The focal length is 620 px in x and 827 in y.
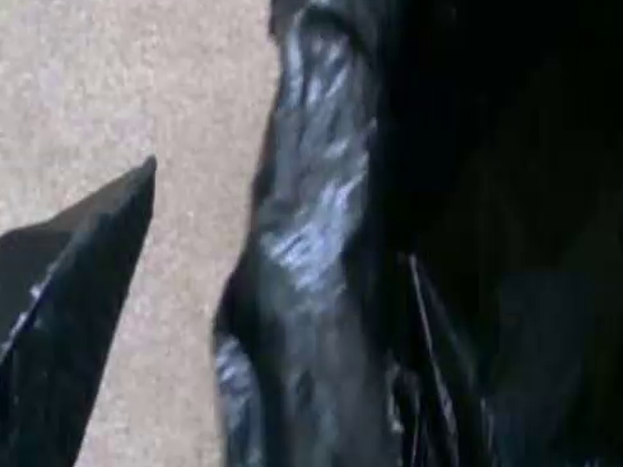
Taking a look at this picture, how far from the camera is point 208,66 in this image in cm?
38.4

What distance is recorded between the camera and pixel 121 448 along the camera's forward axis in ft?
1.093

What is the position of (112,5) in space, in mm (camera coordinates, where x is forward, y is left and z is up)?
(391, 124, 108)

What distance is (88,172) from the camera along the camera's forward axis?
0.367 m

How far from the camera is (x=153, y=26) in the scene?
389mm

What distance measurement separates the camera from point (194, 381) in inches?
13.49

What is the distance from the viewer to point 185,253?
0.357 m

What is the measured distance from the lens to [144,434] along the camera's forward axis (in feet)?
1.100

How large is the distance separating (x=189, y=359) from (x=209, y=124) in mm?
106

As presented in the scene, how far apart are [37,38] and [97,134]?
0.205ft

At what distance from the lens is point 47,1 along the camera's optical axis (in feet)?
1.279

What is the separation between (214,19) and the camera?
0.392m

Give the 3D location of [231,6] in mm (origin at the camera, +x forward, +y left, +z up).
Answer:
(394, 50, 109)

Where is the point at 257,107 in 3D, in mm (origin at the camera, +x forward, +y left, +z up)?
(379, 31, 58)
